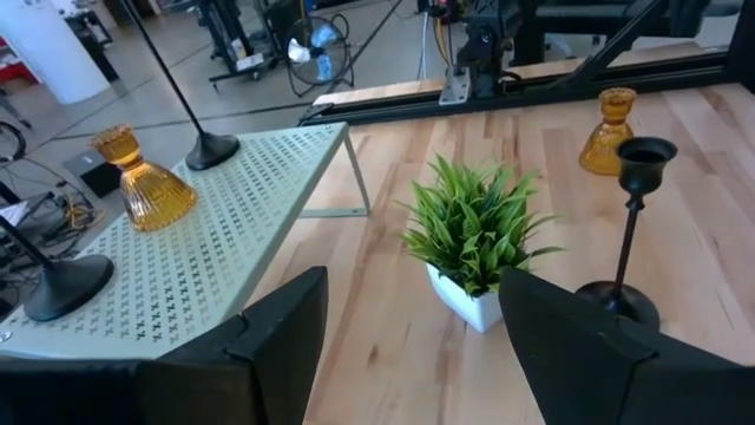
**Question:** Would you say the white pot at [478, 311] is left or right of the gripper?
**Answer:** right

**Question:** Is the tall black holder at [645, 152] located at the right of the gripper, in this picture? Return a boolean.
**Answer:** True

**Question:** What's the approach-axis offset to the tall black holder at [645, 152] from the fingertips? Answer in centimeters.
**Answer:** 14.2

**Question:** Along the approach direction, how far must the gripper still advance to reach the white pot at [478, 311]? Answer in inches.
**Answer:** 7.0

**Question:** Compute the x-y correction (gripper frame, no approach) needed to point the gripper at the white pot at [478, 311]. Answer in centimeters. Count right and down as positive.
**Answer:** [7.1, 12.8]

